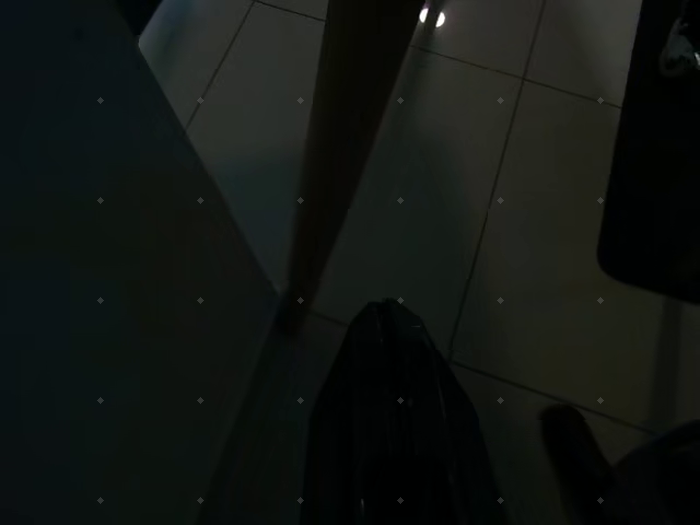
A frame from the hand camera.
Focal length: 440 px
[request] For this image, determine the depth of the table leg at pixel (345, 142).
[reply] 31.6 cm
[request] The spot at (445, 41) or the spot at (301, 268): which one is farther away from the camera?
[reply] the spot at (445, 41)
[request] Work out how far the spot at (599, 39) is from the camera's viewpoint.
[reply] 90.5 cm
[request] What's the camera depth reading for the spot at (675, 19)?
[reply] 89.2 cm
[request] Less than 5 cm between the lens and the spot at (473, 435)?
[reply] no
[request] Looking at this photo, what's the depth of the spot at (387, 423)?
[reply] 7.0 cm
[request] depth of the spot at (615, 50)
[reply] 89.7 cm
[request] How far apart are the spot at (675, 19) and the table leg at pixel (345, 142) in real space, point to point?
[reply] 97.9 cm
